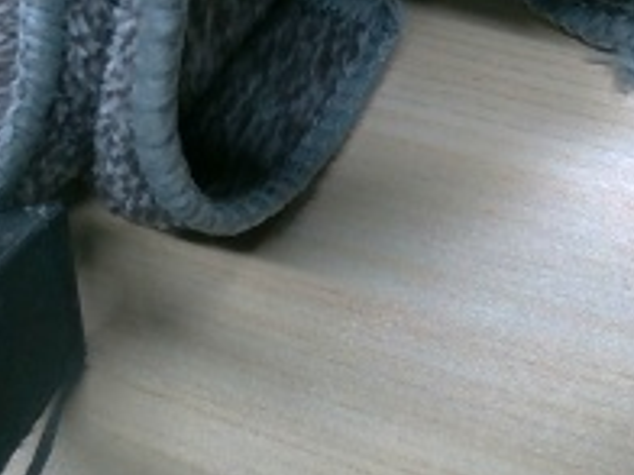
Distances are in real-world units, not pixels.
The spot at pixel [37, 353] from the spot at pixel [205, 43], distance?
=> 4 centimeters
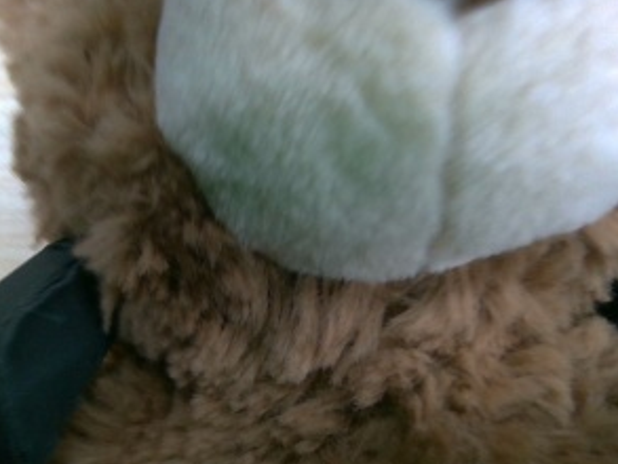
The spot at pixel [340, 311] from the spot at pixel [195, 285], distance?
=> 2 centimeters
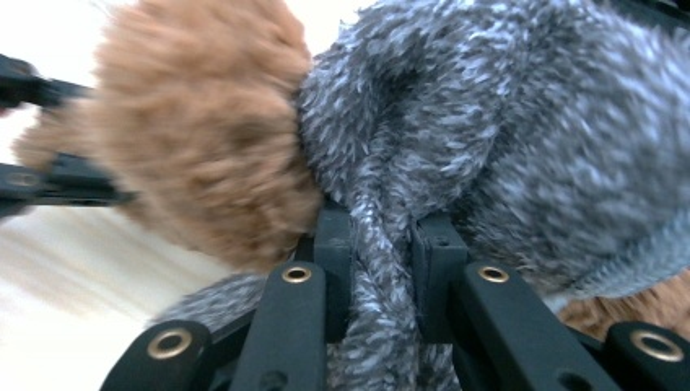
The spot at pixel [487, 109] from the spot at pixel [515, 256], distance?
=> 4 centimeters
